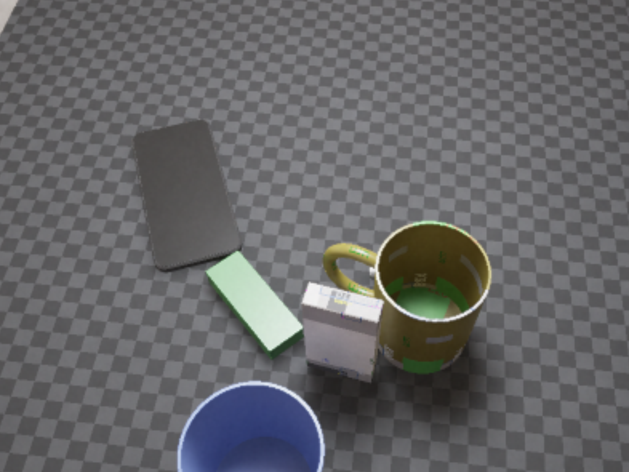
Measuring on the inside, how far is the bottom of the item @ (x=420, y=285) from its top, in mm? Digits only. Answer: 85
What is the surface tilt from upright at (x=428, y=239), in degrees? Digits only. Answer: 1
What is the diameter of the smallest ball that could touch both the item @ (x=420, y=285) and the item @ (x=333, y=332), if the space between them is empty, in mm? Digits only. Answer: 6
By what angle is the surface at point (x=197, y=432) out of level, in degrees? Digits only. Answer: 86
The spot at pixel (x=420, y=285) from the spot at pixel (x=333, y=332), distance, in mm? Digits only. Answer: 115
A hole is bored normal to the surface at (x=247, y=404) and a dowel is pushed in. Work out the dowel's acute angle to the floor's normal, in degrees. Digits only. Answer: 86
